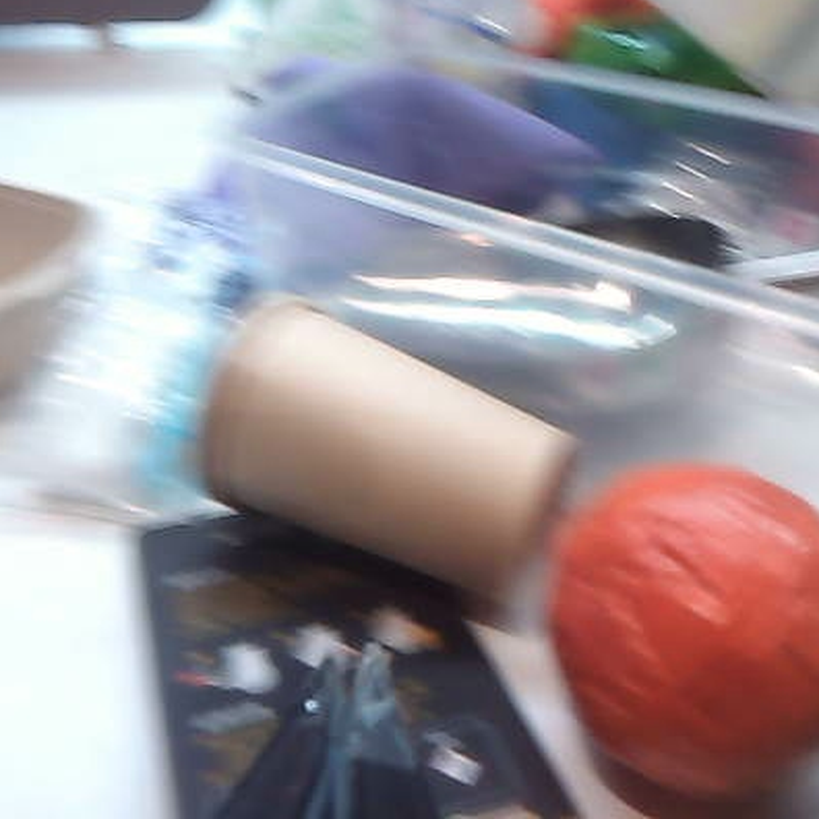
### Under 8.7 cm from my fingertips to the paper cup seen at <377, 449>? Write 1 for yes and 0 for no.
0

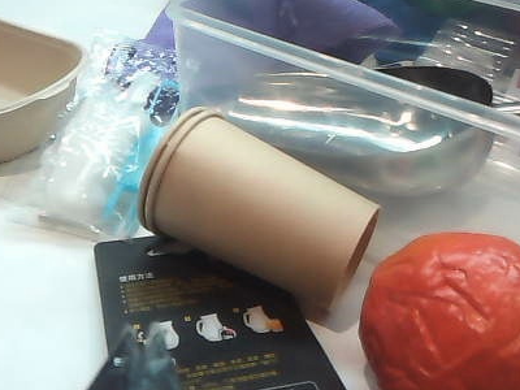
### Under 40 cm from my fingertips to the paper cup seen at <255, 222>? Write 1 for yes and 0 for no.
1

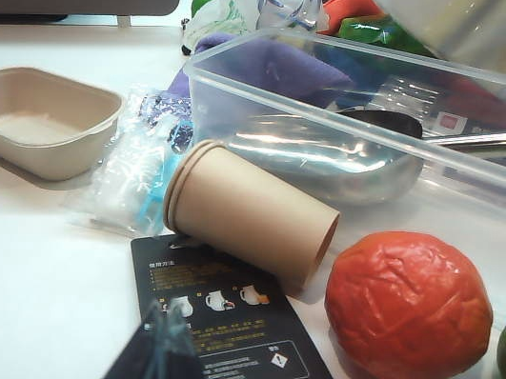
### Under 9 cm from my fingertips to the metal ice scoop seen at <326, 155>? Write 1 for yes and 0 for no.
0

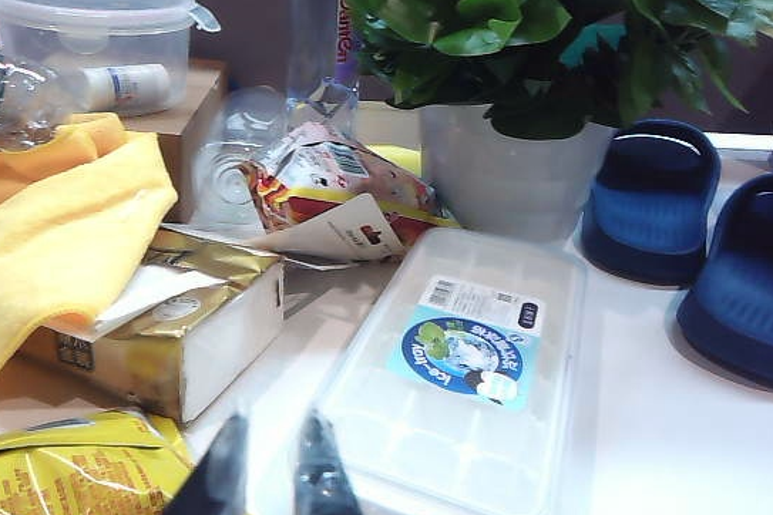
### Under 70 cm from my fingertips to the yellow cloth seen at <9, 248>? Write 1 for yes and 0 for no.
1

